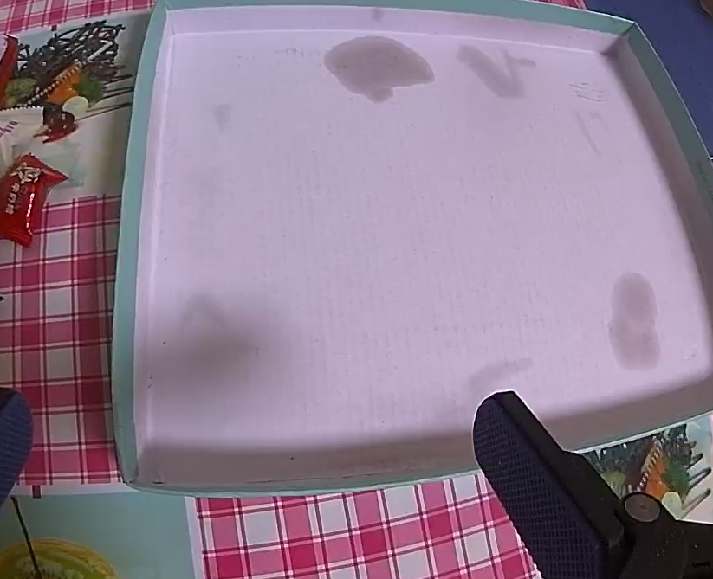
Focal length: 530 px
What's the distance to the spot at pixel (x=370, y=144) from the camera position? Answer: It's 24.6 centimetres away.
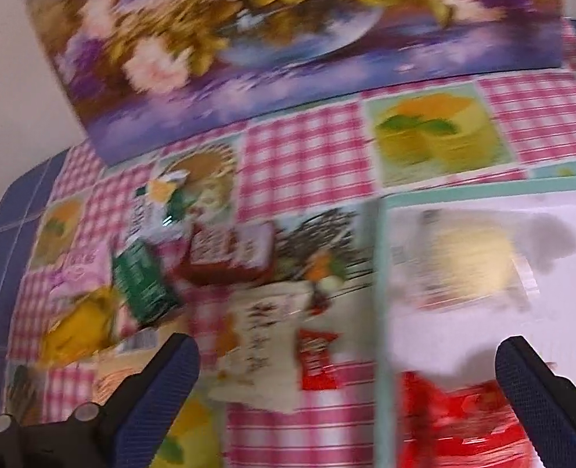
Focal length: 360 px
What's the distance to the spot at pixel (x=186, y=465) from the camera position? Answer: It's 22.1 centimetres away.
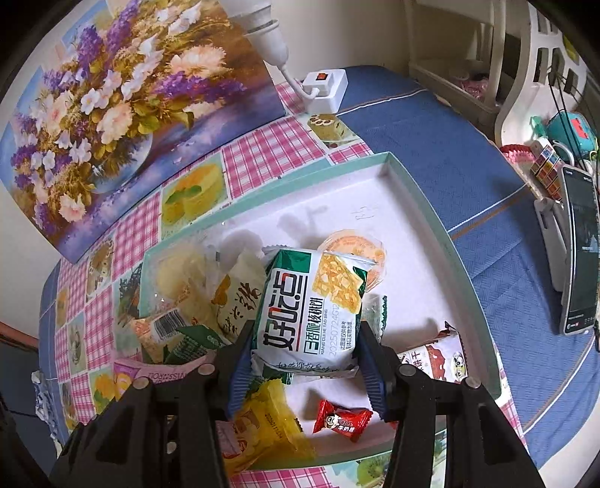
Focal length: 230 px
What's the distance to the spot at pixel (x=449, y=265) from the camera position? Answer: It's 16.0 centimetres away.
